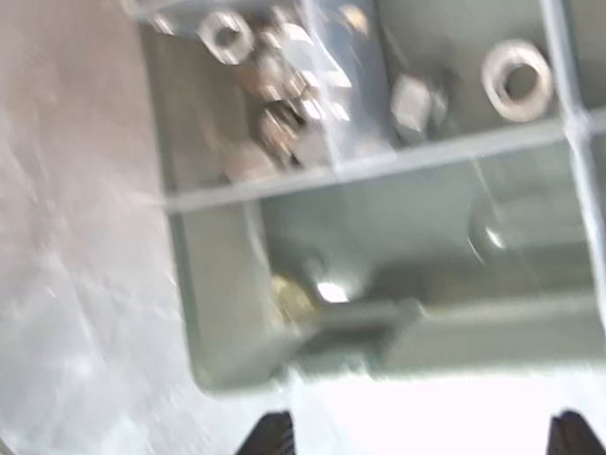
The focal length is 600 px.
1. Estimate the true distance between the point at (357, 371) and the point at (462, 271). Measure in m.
0.055 m.
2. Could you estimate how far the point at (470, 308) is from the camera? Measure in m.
0.234 m.
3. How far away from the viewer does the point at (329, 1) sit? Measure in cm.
19.3 cm.
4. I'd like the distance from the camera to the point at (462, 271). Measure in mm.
233 mm.
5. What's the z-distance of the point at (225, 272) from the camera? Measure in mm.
256 mm.
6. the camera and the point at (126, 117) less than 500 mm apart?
Yes.
